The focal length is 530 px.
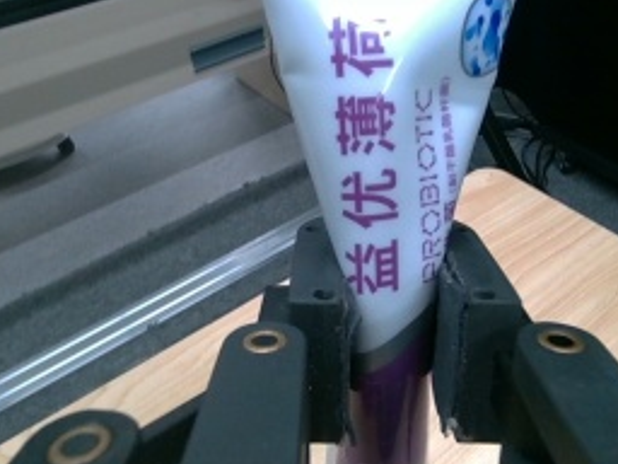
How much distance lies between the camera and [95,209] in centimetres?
156.3

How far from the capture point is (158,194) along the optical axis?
5.214 feet

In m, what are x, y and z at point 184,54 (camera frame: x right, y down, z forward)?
(-0.316, -0.453, 1.345)

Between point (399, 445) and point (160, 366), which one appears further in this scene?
point (160, 366)

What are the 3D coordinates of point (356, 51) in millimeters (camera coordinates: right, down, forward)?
(6, -25, 71)

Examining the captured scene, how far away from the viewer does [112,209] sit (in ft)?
5.107

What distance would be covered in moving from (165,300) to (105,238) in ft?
1.031

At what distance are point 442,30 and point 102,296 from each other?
135.7 centimetres

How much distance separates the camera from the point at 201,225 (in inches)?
57.93

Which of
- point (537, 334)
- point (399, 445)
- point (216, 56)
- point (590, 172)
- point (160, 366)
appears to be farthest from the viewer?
point (590, 172)

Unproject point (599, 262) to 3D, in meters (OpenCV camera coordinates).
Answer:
(0.252, 0.026, 0.443)

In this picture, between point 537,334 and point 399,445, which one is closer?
point 537,334

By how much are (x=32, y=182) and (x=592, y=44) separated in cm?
165.9

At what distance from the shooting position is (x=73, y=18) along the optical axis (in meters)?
1.145

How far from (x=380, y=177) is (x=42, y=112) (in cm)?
132.3

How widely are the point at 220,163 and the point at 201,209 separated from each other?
0.736 feet

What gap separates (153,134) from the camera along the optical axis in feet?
6.056

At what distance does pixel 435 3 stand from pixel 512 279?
408mm

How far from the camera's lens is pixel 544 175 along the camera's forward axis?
158.1 centimetres

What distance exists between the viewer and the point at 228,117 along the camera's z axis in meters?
1.887

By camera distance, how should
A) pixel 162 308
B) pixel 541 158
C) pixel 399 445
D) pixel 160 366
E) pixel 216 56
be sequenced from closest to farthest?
pixel 399 445 → pixel 160 366 → pixel 162 308 → pixel 216 56 → pixel 541 158

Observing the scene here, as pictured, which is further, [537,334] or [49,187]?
[49,187]

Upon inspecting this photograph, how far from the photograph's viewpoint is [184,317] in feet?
4.150
